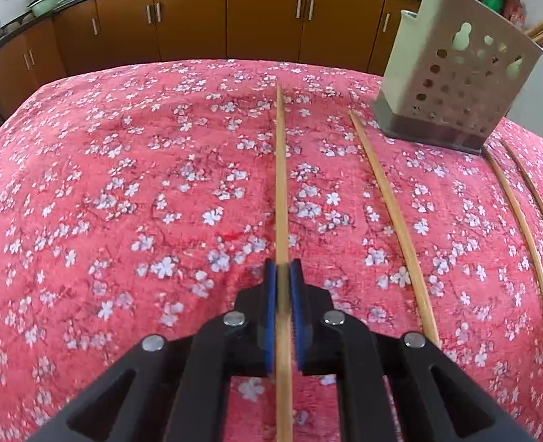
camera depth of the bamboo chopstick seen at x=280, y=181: 16.0 centimetres
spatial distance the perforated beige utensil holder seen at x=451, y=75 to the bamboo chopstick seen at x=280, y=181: 16.2 centimetres
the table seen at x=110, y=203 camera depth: 14.6 centimetres
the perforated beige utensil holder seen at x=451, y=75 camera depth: 14.5 centimetres
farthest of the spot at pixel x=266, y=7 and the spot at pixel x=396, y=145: the spot at pixel x=266, y=7
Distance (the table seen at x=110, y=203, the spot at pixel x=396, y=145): 22.4 centimetres
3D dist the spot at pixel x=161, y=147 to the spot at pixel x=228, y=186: 6.5 centimetres
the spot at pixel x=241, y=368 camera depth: 6.5 centimetres
